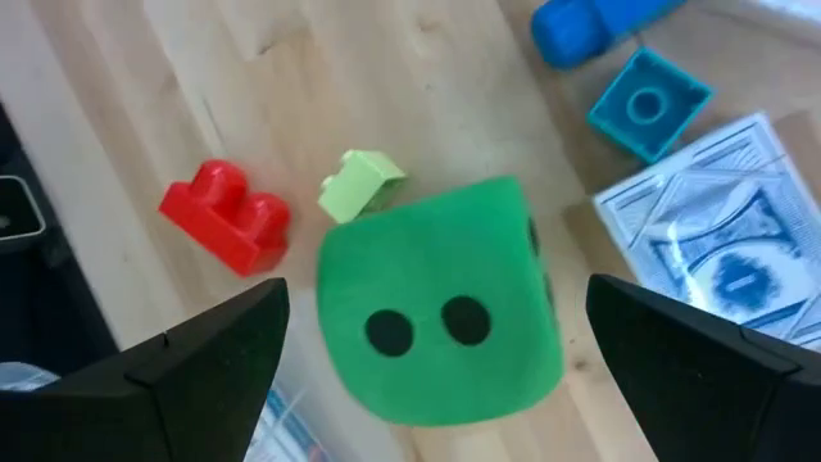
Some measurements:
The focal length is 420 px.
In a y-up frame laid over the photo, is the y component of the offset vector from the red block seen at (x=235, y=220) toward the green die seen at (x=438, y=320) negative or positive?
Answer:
Negative.
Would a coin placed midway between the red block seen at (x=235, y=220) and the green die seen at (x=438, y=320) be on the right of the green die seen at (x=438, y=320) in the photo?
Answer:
No.
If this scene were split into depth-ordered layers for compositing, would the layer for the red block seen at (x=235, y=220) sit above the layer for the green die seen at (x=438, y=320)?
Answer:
No.
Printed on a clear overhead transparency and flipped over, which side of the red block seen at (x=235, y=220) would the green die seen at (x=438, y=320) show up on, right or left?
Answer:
Left.
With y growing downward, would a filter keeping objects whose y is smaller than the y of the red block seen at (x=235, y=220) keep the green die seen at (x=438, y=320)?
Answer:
No.
